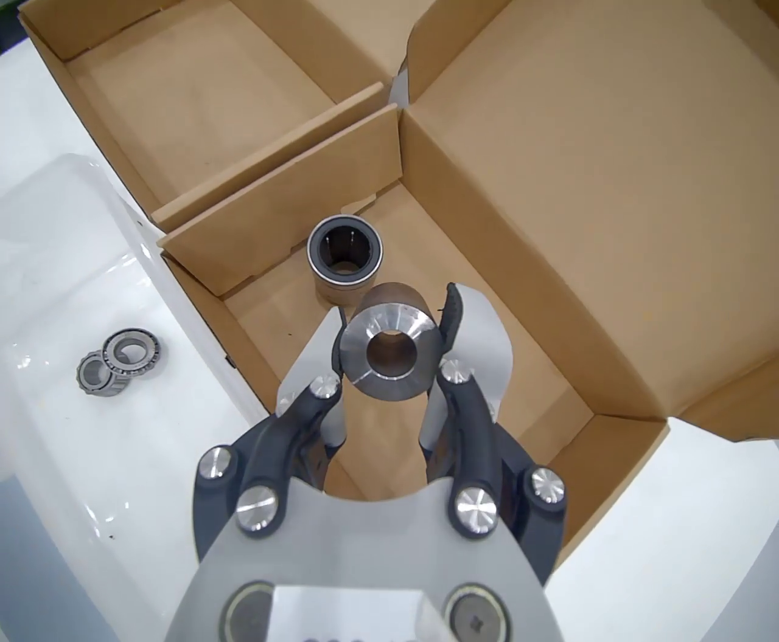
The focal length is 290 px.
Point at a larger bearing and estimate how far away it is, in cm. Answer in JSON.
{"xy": [131, 352], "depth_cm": 22.9}
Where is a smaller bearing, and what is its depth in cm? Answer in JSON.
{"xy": [94, 371], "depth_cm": 22.0}
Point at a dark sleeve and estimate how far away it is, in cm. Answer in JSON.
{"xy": [344, 261], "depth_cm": 23.8}
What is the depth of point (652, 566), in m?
0.222
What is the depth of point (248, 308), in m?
0.248
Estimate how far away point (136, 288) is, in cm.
24.5
